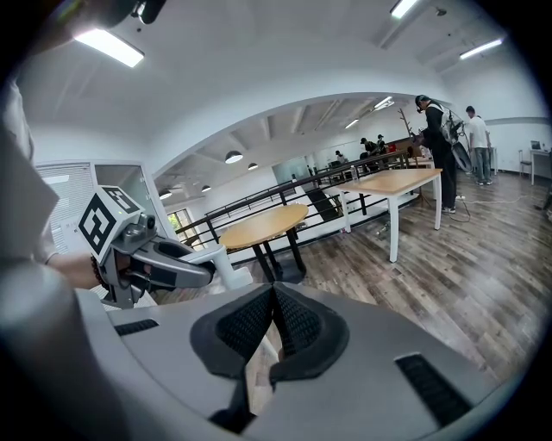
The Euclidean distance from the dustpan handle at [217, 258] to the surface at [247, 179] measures 7.38 meters.
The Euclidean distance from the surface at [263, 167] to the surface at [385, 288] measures 7.07 meters.
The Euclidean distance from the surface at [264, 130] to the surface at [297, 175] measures 3.38 meters.
